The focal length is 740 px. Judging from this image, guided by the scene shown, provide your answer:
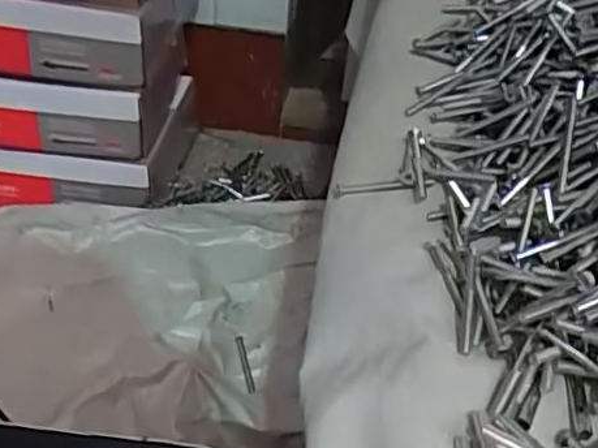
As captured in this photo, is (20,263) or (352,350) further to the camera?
(20,263)

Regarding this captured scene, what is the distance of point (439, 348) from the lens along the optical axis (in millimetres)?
478

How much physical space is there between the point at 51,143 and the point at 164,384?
446 millimetres

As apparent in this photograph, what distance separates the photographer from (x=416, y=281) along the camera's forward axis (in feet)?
1.722

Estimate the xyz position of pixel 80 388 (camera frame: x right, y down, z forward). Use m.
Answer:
(-0.265, 0.200, 0.892)

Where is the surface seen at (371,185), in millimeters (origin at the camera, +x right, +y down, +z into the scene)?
(61, -32, 620)

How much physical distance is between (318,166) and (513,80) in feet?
2.536

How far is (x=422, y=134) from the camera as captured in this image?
0.658 meters

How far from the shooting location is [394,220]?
0.594 metres

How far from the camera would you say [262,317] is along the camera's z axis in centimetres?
98.0

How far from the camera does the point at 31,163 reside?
114.1 centimetres

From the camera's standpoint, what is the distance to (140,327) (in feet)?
3.070

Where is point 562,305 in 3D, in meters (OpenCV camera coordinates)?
(0.166, 0.051, 0.470)

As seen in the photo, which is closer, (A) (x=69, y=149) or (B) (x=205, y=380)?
(B) (x=205, y=380)

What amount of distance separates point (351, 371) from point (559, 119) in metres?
0.296

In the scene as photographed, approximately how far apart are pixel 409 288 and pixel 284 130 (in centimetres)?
98.7

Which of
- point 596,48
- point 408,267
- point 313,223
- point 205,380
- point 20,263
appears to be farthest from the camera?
point 313,223

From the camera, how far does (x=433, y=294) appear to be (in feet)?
1.683

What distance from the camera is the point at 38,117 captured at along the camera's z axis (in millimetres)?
1084

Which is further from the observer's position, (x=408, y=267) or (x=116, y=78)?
(x=116, y=78)

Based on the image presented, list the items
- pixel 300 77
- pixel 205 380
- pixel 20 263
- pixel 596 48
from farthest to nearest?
1. pixel 300 77
2. pixel 20 263
3. pixel 205 380
4. pixel 596 48

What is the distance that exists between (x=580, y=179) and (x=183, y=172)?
850mm

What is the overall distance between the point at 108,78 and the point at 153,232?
22.2 cm
